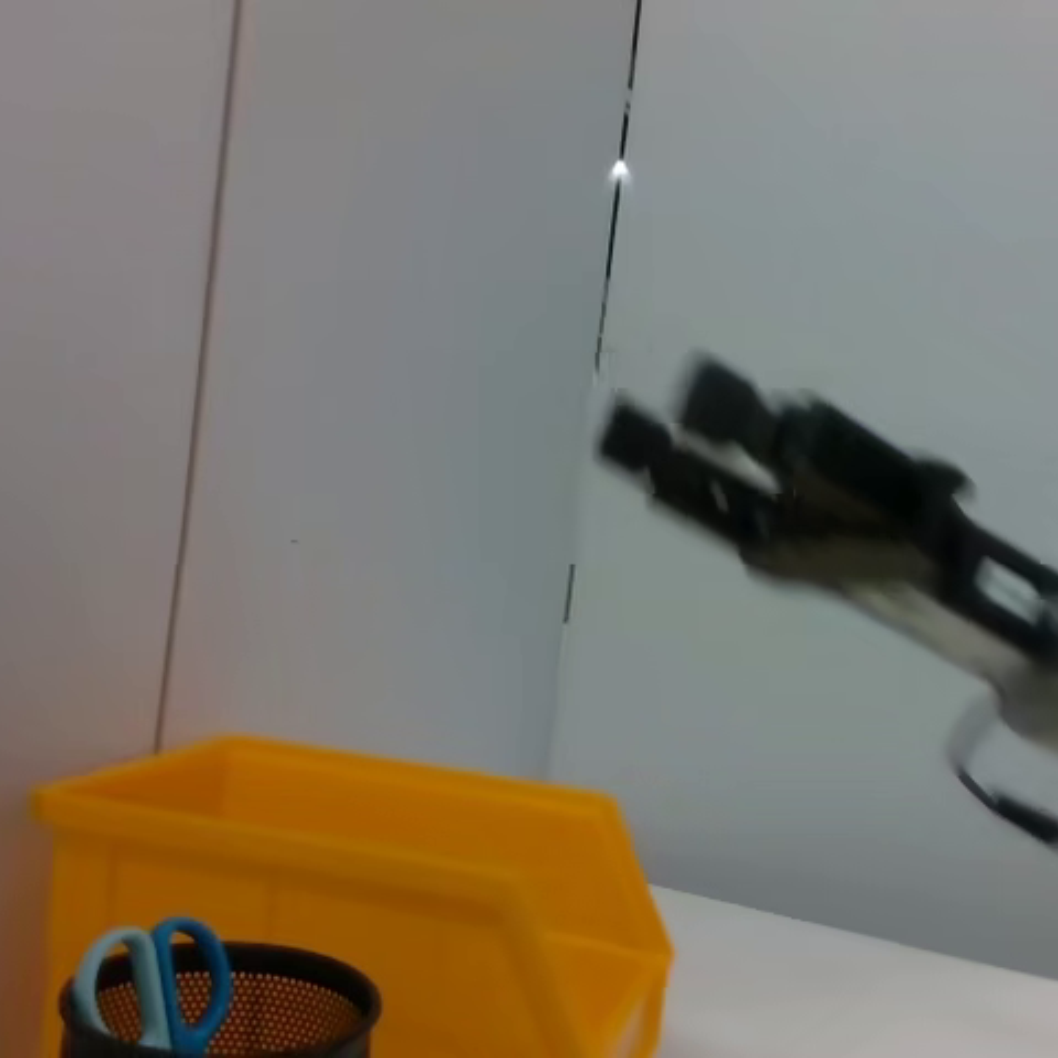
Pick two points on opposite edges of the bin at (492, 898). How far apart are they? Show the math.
True size ≈ 23.2 cm
Edge pixels: (51, 898), (651, 898)
Apparent size = 651 - 51 = 600 px
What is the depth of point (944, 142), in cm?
87.5
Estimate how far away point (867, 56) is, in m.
0.881
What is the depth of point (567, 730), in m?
0.941
